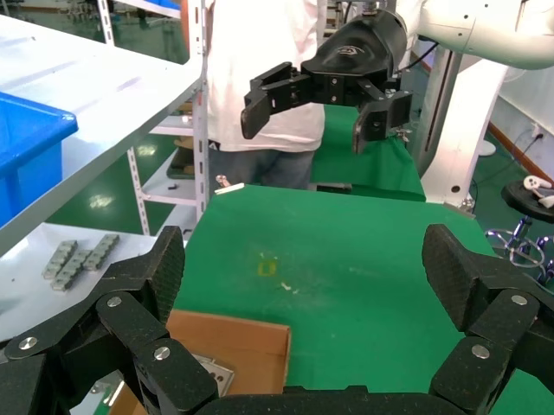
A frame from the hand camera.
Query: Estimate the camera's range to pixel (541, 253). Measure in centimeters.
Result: 202.1 cm.
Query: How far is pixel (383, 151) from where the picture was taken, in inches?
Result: It's about 53.3 in away.
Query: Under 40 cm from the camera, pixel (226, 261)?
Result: no
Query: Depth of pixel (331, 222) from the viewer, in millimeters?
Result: Roughly 815 mm.
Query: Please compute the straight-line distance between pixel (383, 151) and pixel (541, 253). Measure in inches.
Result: 52.0 in or so.
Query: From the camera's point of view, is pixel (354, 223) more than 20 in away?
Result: yes
